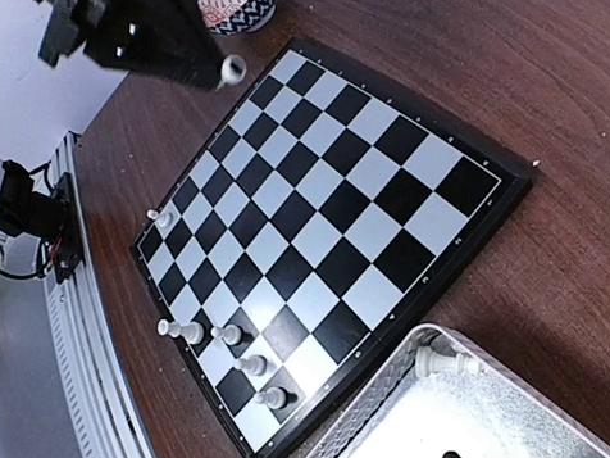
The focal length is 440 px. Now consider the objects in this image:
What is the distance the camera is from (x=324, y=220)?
31.7 cm

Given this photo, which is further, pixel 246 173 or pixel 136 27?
pixel 246 173

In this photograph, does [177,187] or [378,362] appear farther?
[177,187]

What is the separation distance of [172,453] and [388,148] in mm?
325

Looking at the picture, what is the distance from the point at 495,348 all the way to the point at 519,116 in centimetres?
16.1

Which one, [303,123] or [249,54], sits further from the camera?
[249,54]

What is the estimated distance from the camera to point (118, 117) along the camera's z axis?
2.004ft

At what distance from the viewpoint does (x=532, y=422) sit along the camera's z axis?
20.9 centimetres

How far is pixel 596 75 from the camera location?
24.8 centimetres

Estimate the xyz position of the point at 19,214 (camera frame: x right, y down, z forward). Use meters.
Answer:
(-0.392, -0.021, 0.511)

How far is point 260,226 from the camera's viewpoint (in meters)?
0.35

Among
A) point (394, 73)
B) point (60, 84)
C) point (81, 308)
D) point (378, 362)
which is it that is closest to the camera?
point (378, 362)

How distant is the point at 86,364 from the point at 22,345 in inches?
9.16

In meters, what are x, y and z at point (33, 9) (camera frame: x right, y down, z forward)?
(-0.439, -0.347, 0.544)

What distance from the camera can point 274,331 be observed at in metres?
0.31

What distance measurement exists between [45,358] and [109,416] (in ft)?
0.63

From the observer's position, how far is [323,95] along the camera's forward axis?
0.36 meters

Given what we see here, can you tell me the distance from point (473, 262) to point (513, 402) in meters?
0.09

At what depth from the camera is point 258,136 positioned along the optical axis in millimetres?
387

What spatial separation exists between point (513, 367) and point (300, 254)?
168 millimetres

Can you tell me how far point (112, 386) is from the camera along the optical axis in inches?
16.81

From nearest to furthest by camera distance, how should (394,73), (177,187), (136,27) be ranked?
(136,27) → (394,73) → (177,187)

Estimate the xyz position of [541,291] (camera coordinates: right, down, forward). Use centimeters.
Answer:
(14.2, 3.8, 23.3)
